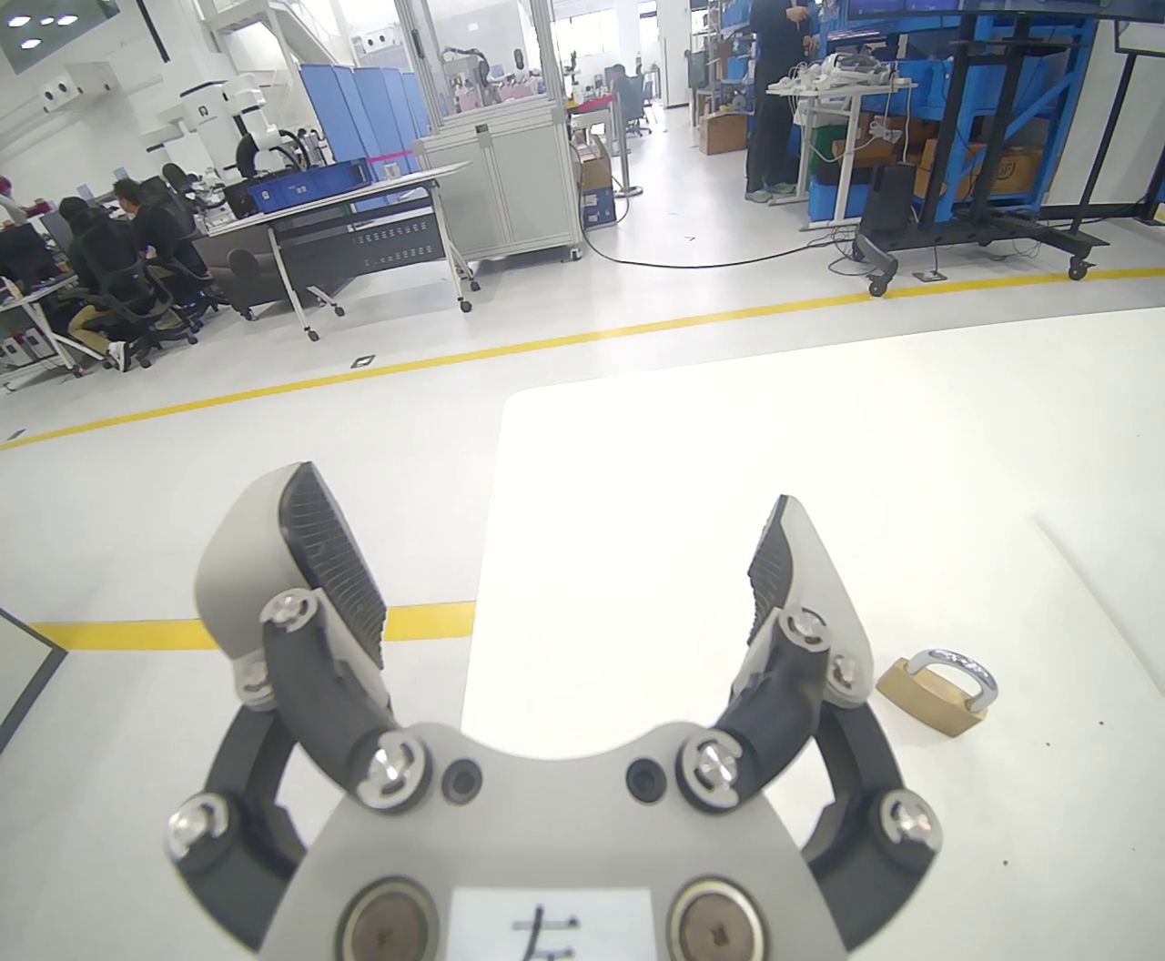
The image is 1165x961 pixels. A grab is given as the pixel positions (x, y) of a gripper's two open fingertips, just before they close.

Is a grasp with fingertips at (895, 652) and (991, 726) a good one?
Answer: Yes

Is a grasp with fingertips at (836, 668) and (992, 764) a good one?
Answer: No

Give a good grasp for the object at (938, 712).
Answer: [[929, 633], [957, 744]]

